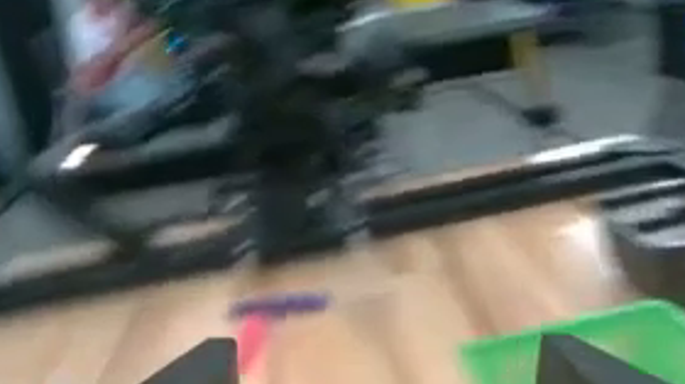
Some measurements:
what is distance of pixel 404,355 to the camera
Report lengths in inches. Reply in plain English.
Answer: The range from the camera to pixel 404,355 is 20.9in.
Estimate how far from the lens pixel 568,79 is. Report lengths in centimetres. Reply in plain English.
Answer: The range from the camera to pixel 568,79 is 553.3cm.
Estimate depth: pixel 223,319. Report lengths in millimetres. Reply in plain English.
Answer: The z-distance from the camera to pixel 223,319 is 648mm.
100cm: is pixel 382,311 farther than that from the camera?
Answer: Nope.
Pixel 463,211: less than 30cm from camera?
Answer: Nope.
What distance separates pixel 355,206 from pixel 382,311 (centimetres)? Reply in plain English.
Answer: Straight-line distance, pixel 355,206 to pixel 382,311: 20.7cm.
